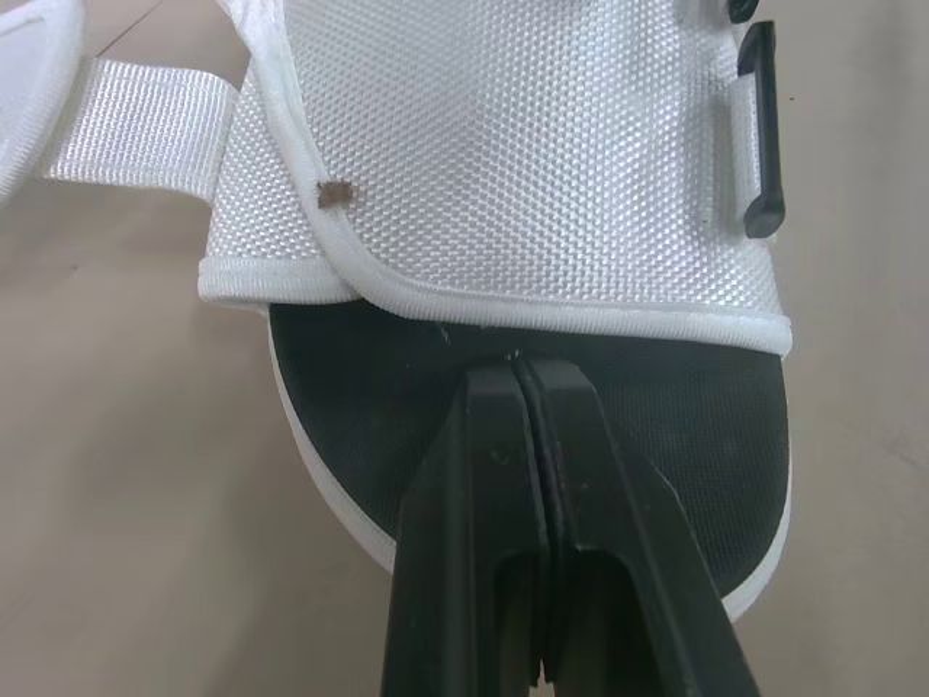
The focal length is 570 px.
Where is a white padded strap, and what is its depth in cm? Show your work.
Pixel: (147, 127)
Endpoints: (63, 115), (226, 139)
Apparent size = √((226 − 63)² + (139 − 115)²) = 165 px
True size ≈ 3.4 cm
Depth = focal length × true size ÷ apparent size = 570 × 3.4 ÷ 165 = 11.7 cm
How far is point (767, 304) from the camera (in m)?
0.099
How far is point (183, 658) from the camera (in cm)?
9.9
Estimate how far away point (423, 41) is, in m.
0.111
